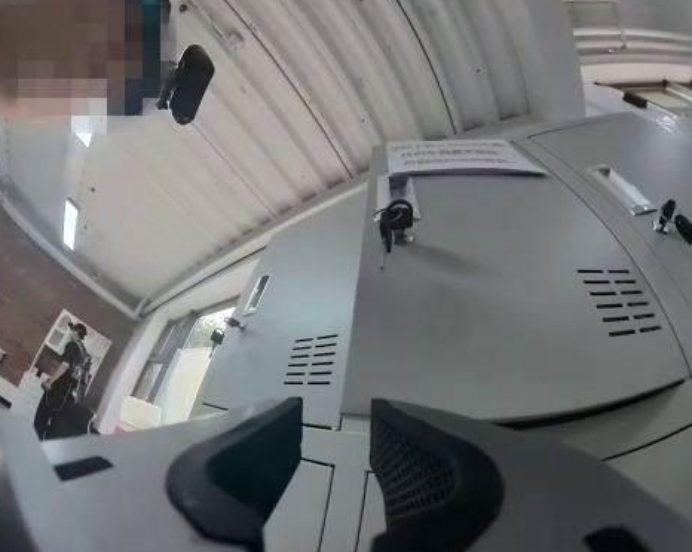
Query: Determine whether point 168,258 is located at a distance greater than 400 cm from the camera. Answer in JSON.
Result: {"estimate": false}
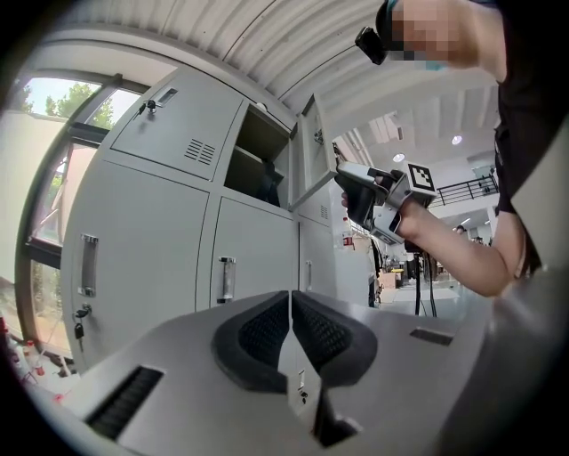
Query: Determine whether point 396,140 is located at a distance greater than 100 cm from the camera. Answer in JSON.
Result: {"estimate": true}
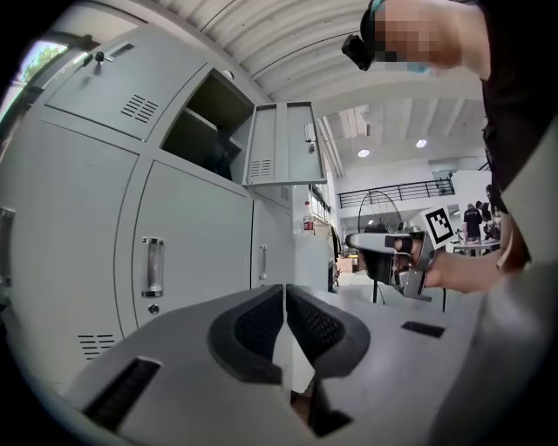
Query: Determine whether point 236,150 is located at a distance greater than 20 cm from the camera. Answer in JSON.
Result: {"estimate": true}
